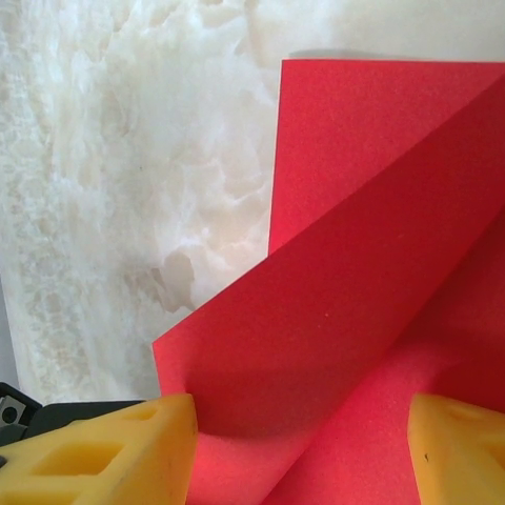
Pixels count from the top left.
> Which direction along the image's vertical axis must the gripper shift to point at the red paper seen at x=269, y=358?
up
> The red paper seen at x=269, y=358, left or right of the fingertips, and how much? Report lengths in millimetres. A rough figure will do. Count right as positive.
-8
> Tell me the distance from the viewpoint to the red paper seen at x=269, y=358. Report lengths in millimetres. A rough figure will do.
92
